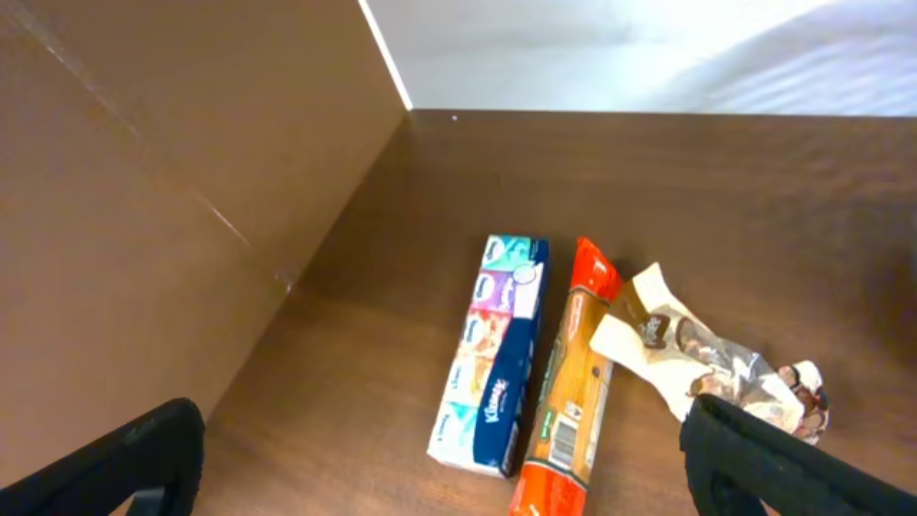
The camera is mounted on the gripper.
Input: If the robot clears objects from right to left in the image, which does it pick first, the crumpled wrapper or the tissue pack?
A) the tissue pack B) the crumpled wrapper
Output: B)
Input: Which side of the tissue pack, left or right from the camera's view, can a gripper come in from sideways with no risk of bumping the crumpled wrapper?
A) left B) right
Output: A)
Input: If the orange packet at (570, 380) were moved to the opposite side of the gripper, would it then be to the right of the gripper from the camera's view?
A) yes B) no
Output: B)
